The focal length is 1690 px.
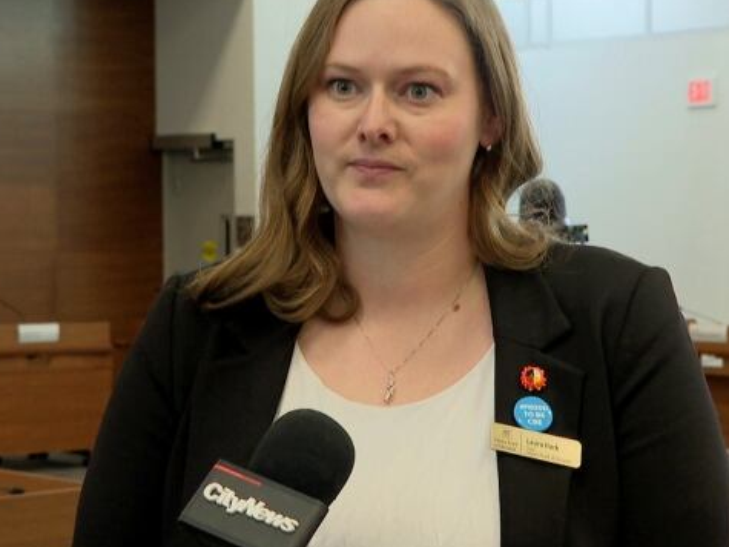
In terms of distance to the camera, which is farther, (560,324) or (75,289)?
(75,289)

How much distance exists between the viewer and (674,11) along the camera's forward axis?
1552 cm

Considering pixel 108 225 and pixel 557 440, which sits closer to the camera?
pixel 557 440

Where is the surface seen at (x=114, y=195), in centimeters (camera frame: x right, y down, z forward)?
(-229, -71, 1547)

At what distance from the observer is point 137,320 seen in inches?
594

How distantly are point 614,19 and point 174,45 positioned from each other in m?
4.18

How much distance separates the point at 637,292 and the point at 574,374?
108mm

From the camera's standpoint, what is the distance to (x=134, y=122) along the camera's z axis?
15605 millimetres

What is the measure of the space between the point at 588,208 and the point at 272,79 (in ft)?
11.6

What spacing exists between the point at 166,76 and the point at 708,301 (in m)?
5.36

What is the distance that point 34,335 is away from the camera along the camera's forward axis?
1075cm

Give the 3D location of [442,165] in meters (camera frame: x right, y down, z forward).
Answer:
(0.08, -0.11, 1.70)

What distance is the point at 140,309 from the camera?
15.7 metres

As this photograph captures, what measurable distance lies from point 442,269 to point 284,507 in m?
0.66

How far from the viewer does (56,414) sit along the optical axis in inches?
426

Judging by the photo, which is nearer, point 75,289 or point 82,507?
point 82,507

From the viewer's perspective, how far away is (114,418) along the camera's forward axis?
5.84ft

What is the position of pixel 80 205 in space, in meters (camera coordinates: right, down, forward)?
(-2.57, -0.62, 15.25)

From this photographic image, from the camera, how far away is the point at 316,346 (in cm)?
186

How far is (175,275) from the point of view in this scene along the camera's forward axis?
1.90 m

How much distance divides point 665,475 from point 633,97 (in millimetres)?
14275
